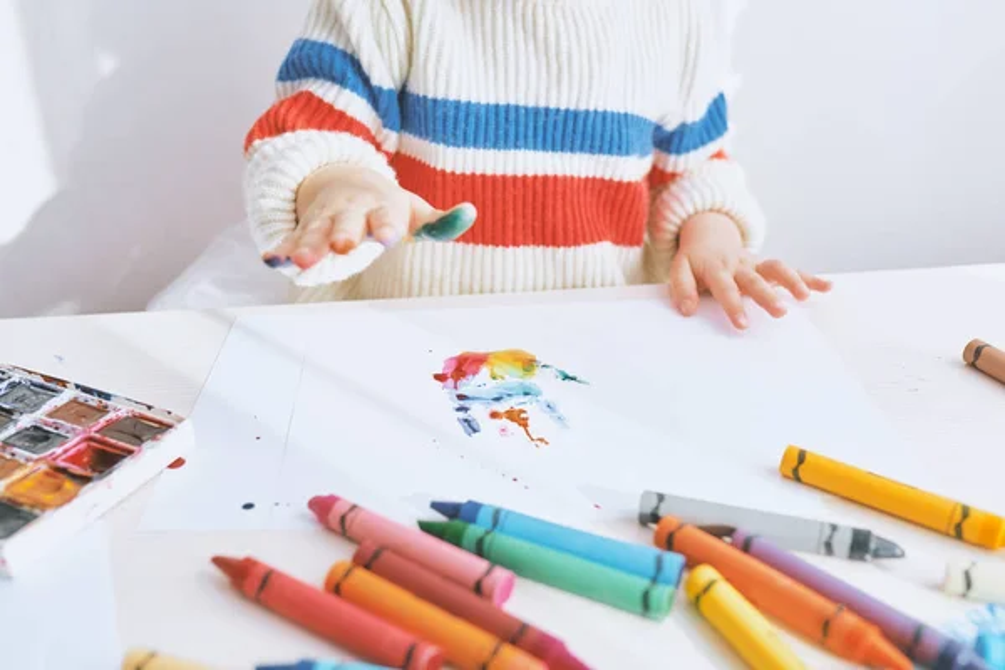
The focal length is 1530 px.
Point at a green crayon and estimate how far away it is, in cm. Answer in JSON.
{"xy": [560, 568], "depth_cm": 52.8}
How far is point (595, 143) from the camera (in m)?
0.813
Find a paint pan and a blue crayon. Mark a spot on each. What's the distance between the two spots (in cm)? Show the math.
Paint pan: at (94, 458), depth ≈ 57.3 cm
Blue crayon: at (572, 541), depth ≈ 53.8 cm
Gap in the image plane ≈ 17.9 cm
Depth gap = 57.3 − 53.8 = 3.5 cm
Total distance = √(gap in the image plane² + depth gap²) = √(17.9² + 3.5²) = 18.2 cm
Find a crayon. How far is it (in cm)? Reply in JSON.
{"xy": [769, 528], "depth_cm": 55.3}
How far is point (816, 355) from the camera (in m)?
0.691
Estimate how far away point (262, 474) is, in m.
0.582
